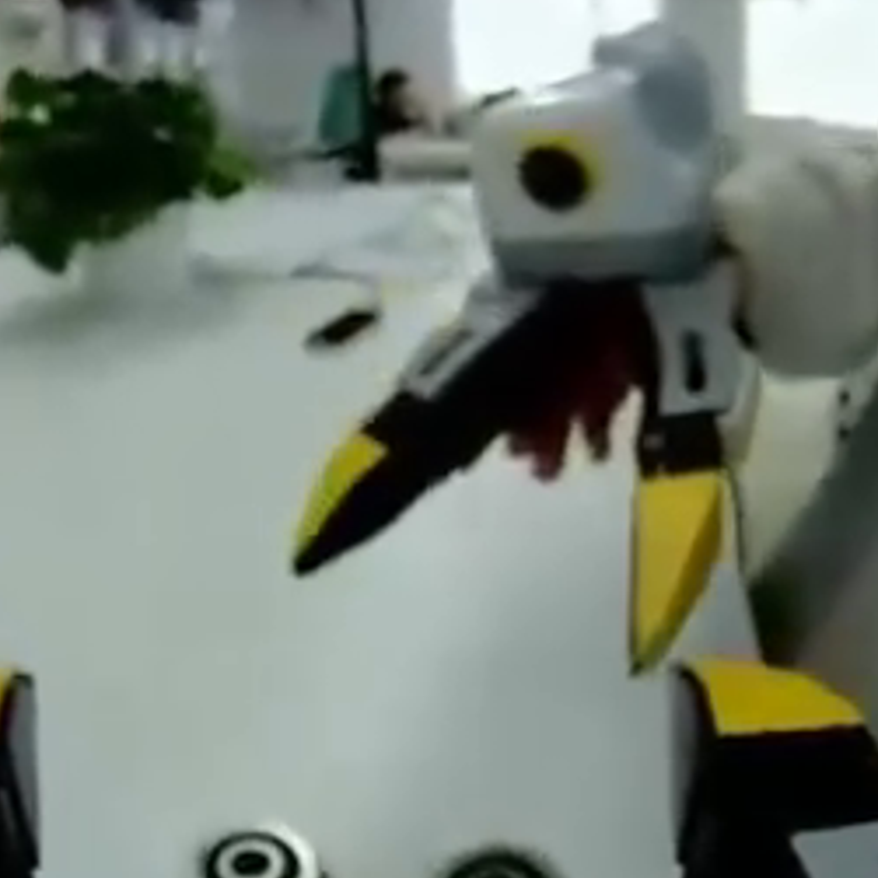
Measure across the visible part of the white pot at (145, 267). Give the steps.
Physical size ~ 13.7 cm
Edges: (90, 290), (191, 242)
Size in pixels = sqrt((191 - 90)**2 + (290 - 242)**2) = 112 px
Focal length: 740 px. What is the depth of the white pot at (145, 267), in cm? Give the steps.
Depth = focal length * physical size / size in pixels = 740 * 13.7 / 112 = 90.5 cm
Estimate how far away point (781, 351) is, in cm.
28.7
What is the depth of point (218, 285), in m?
1.000
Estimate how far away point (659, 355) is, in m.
0.217
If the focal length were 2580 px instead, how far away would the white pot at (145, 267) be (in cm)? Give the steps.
Depth = focal length * physical size / size in pixels = 2580 * 13.7 / 112 = 315.6 cm
